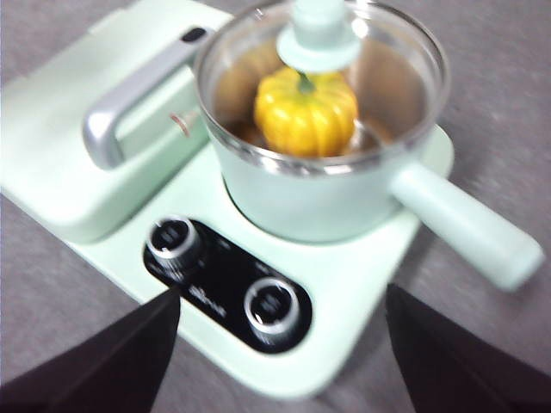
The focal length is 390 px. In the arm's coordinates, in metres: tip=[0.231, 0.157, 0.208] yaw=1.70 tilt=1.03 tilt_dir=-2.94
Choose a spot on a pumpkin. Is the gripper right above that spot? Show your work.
Pumpkin: at (306, 110)
Where the gripper would land: (306, 394)
Offset right in the picture ≈ 0.008 m
Offset up in the picture ≈ 0.177 m
Picture right, in the arm's axes = (cos(yaw), sin(yaw)) = (cos(1.70), sin(1.70)) = (-0.129, 0.992)
Picture up, in the arm's axes = (-sin(yaw), cos(yaw)) = (-0.992, -0.129)
Move = offset right * picture right + offset up * picture up = 0.008 * (-0.129, 0.992) + 0.177 * (-0.992, -0.129) = (-0.177, -0.015) m
Target = tip + move = (0.231, 0.157) + (-0.177, -0.015) = (0.054, 0.142) m
Length of the move = sqrt((-0.177)^2 + (-0.015)^2) = 0.178 m
Lined up (within 0.02 m)? 0.178 >= 0.02, so no
